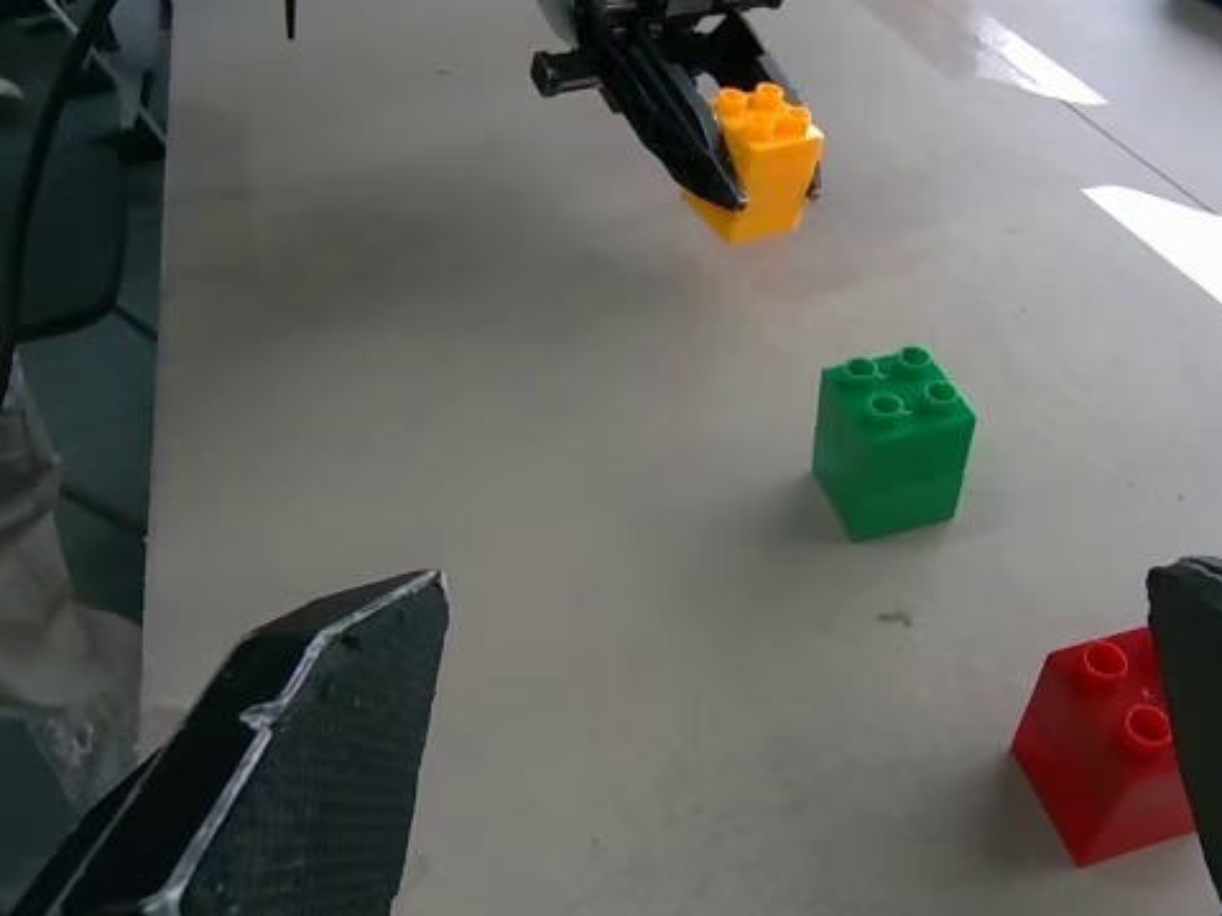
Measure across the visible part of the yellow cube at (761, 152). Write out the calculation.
Actual span ~ 5.2 cm
Edges: (739, 241), (778, 85)
Apparent span = sqrt((778 - 739)**2 + (241 - 85)**2) = 161 px
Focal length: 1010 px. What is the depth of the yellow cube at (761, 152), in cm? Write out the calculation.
Depth = focal length * actual span / apparent span = 1010 * 5.2 / 161 = 32.6 cm
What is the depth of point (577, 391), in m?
0.31
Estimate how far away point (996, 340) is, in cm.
32.5
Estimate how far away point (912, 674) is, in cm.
23.8
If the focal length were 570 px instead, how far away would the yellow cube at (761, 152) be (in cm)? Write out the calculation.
Depth = focal length * actual span / apparent span = 570 * 5.2 / 161 = 18.4 cm
